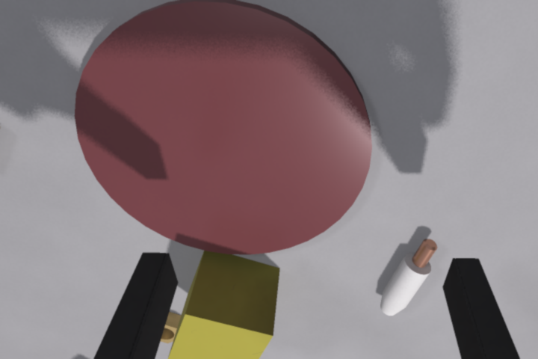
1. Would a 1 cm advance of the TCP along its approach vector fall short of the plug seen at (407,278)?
Yep
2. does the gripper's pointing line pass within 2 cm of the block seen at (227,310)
Nope
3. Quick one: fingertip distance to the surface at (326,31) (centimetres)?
6.4 cm
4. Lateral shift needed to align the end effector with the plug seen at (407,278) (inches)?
Right: 1.4 in
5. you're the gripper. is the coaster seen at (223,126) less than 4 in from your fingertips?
Yep
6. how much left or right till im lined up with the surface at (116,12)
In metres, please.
Left: 0.050 m
